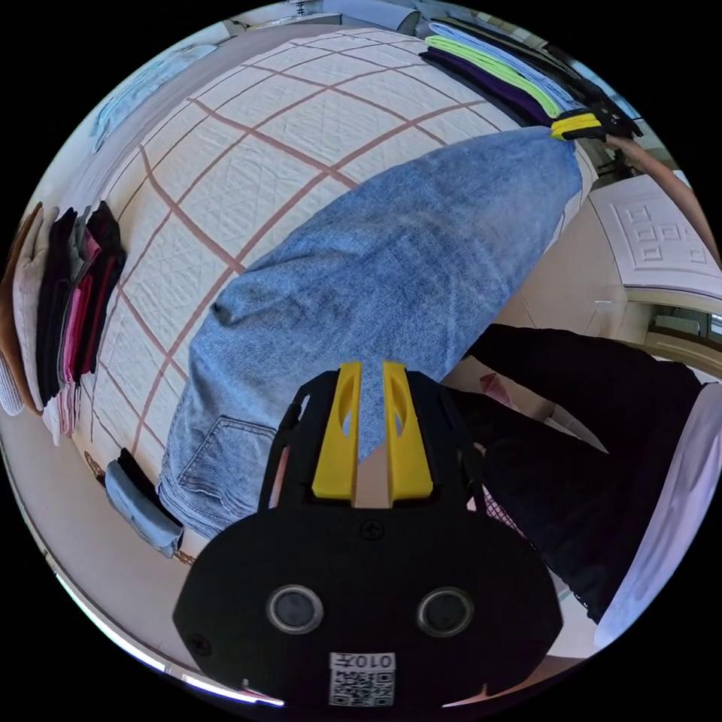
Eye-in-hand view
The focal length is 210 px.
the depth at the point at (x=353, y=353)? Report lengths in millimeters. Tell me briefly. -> About 294 mm.
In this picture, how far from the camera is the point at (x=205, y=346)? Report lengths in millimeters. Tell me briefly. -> Estimated at 254 mm.
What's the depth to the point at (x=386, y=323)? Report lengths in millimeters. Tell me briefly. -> Roughly 292 mm.
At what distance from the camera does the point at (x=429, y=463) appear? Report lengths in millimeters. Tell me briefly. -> Approximately 70 mm.
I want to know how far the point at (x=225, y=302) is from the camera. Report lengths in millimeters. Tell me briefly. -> Approximately 235 mm.
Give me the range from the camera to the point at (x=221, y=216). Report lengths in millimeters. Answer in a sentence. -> I'd say 256 mm.
